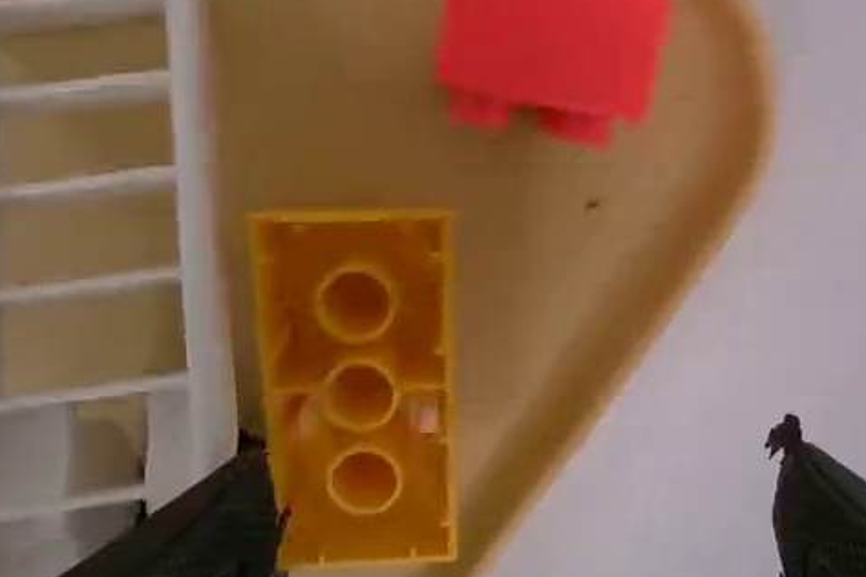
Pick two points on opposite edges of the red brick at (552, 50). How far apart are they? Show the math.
Real size ≈ 3.2 cm
Endpoints: (442, 31), (658, 69)
Size in pixels = √((658 − 442)² + (69 − 31)²) = 219 px
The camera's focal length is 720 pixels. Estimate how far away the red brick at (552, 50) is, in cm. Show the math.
Depth = focal length × real size / size in pixels = 720 × 3.2 / 219 = 10.5 cm
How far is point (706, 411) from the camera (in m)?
0.156
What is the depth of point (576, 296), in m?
0.145
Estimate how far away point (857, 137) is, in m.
0.146
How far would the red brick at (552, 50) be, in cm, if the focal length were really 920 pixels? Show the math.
Depth = focal length × real size / size in pixels = 920 × 3.2 / 219 = 13.4 cm
